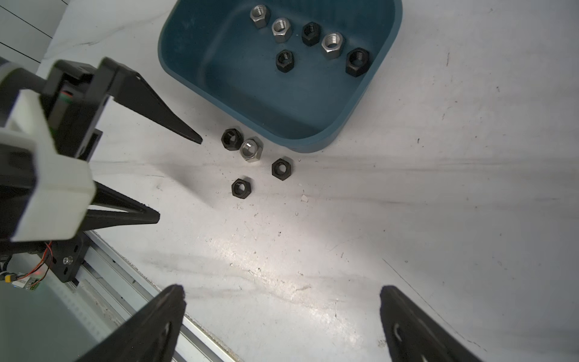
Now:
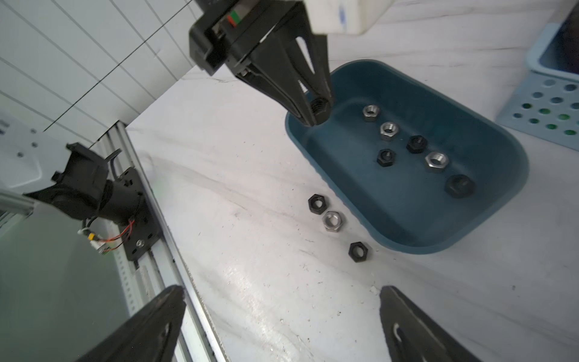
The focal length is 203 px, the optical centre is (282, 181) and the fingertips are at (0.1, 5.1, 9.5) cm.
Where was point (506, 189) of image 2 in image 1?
[385, 40]
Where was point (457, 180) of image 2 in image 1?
[353, 56]
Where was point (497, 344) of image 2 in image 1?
[412, 195]
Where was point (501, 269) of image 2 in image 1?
[406, 128]
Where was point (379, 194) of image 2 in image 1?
[288, 103]
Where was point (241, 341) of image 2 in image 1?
[200, 300]
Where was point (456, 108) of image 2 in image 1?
out of view
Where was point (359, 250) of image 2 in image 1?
[281, 167]
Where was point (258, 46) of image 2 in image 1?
out of view
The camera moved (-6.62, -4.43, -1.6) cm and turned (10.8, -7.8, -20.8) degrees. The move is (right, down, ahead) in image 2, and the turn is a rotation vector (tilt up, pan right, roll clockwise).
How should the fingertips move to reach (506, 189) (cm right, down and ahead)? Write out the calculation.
Same point in image 1: (385, 40)
Lens distortion: small, but non-square pixels can throw off triangulation
Depth ≈ 18.5 cm
Right of the camera = (x − centre x) × depth ÷ focal length = (506 − 282) × 18.5 ÷ 203 = 20.4 cm
Down from the camera = (y − centre y) × depth ÷ focal length = (189 − 181) × 18.5 ÷ 203 = 0.7 cm
Offset = (right, down, depth) − fingertips = (20.4, 0.7, 18.5) − (0.1, 5.1, 9.5) = (20.3, -4.4, 9.0) cm
Between the fingers? no
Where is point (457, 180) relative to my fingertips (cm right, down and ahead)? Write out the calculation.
Same point in image 1: (353, 56)
Lens distortion: small, but non-square pixels can throw off triangulation
Depth ≈ 24.3 cm
Right of the camera ≈ 21.1 cm
Down from the camera ≈ -0.1 cm
Offset = (right, down, depth) − fingertips = (21.1, -0.1, 24.3) − (0.1, 5.1, 9.5) = (21.0, -5.2, 14.8) cm
Between the fingers? no
